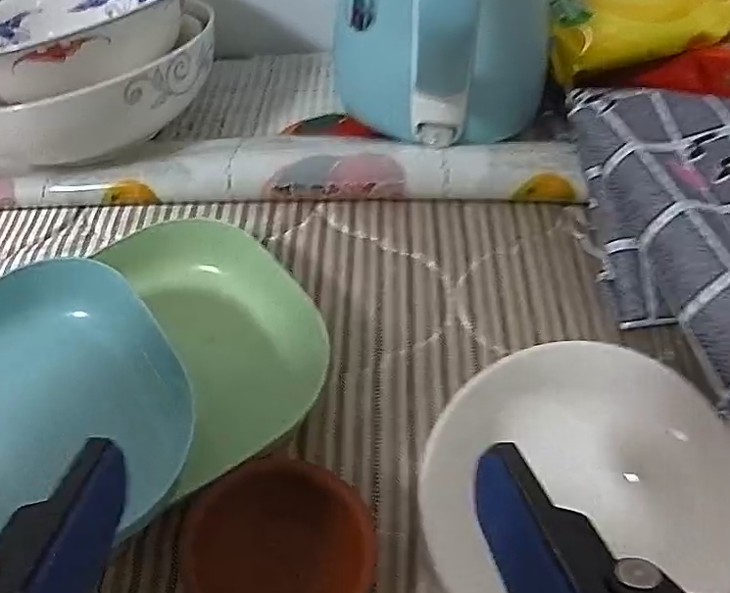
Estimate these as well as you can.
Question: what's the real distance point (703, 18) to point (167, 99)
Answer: ~362 mm.

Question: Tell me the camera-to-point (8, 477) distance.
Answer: ~205 mm.

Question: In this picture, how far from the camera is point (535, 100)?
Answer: ~369 mm.

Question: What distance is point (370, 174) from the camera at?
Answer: ~334 mm.

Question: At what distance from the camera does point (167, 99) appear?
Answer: ~336 mm.

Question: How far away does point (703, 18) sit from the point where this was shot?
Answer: ~336 mm.

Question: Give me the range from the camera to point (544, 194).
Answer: ~337 mm.

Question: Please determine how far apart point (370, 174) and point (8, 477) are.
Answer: ~241 mm.

